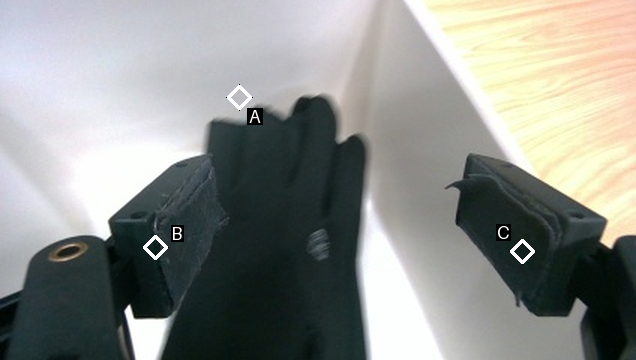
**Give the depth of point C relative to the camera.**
7.8 cm

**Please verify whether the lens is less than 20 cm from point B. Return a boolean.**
true

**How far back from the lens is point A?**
22.3 cm

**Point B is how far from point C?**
8.5 cm

